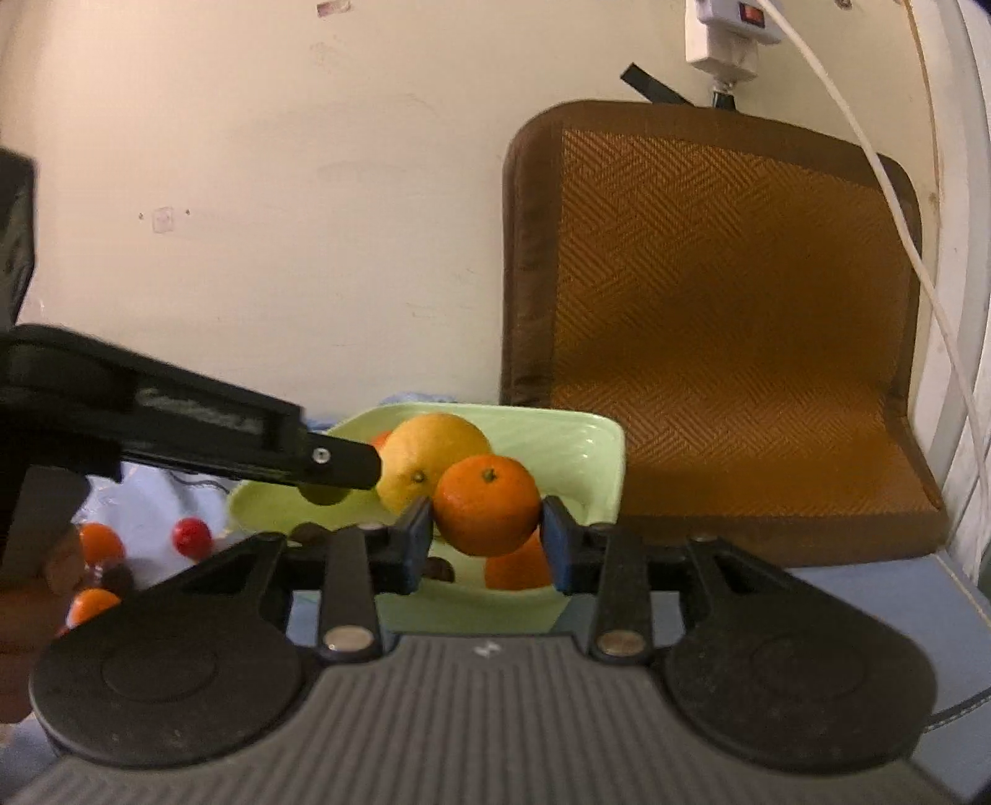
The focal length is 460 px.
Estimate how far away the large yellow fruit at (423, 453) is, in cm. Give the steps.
Real span ≈ 5.9 cm
Opposite edges: (376, 488), (468, 421)
Span in pixels = √((468 - 376)² + (488 - 421)²) = 114 px
Depth = focal length × real span / span in pixels = 460 × 5.9 / 114 = 23.8 cm
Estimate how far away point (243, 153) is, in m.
0.322
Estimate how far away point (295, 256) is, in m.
0.352
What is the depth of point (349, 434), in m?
0.287
